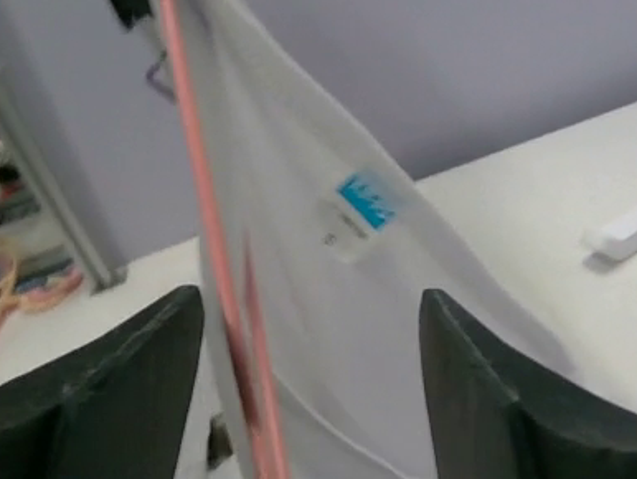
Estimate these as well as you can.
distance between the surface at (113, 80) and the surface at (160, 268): 9 in
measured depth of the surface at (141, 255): 34 in
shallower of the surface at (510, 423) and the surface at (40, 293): the surface at (510, 423)
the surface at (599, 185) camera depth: 26 in
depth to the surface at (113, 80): 30 in
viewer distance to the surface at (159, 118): 31 in
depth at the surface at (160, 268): 33 in
